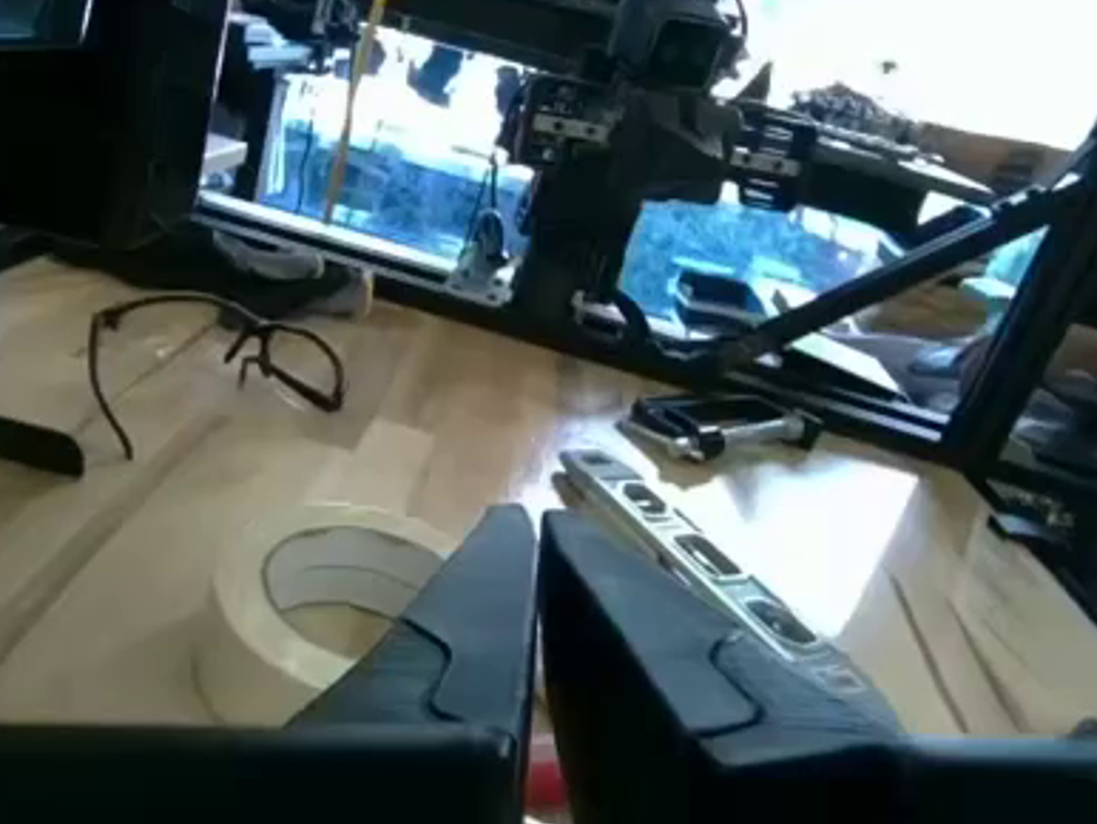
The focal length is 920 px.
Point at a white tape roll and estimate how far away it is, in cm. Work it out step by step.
Position in the image: (333, 552)
Endpoints: (206, 696), (380, 512)
Size in pixels = sqrt((380 - 206)^2 + (696 - 512)^2) = 253 px
Real size ≈ 10.4 cm
Distance = focal length * real size / size in pixels = 920 * 10.4 / 253 = 37.8 cm
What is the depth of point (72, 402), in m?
0.50
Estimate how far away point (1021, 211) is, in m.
0.70
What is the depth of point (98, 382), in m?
0.53
